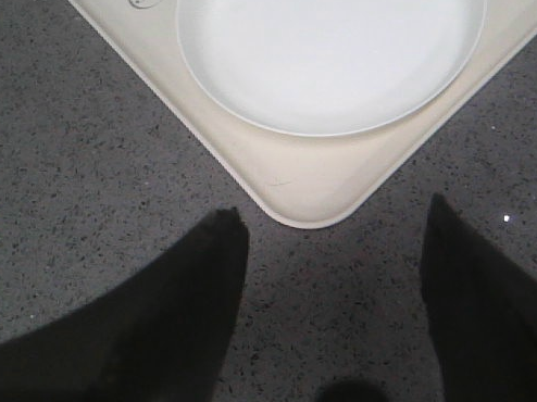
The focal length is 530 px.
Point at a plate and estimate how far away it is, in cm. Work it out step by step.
Pixel: (332, 9)
Edges: (176, 13), (485, 13)
Size in the image = 485 - 176 = 309 px
Actual size ≈ 18.5 cm
Distance from the camera = focal length × actual size / size in the image = 530 × 18.5 / 309 = 31.7 cm
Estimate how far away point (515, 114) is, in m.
0.296
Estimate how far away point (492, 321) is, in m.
0.084
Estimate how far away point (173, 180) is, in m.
0.300
